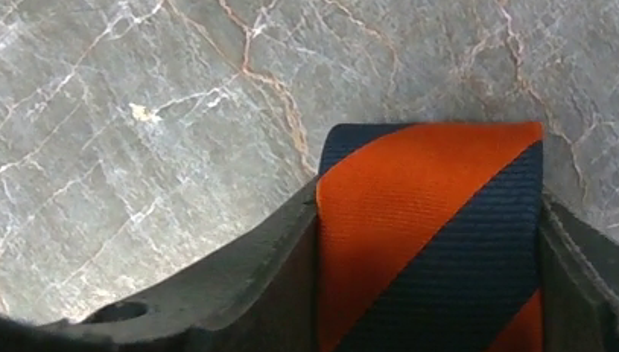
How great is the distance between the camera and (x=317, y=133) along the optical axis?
0.153 metres

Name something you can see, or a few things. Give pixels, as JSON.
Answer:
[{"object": "striped tie", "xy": [429, 323]}]

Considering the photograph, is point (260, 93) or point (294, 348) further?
point (260, 93)

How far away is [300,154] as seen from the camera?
15.5 centimetres

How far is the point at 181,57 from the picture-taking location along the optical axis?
15.3 centimetres

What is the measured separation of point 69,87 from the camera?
15.7 centimetres

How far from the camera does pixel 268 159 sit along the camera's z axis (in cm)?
15.6

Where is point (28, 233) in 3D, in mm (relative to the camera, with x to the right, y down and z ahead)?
(-63, 13, 167)

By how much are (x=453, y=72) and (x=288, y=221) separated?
5.7cm

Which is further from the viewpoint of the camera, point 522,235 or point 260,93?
point 260,93

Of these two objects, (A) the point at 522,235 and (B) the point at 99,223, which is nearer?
(A) the point at 522,235

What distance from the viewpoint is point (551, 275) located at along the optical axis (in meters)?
0.103

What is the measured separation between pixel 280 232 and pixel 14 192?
82mm

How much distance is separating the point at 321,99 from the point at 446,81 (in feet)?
0.095

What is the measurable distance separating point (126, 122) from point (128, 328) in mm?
95

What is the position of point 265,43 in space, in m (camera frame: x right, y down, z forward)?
(-0.009, -0.030, 0.150)

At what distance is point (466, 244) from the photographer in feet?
0.379

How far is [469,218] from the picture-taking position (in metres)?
0.116
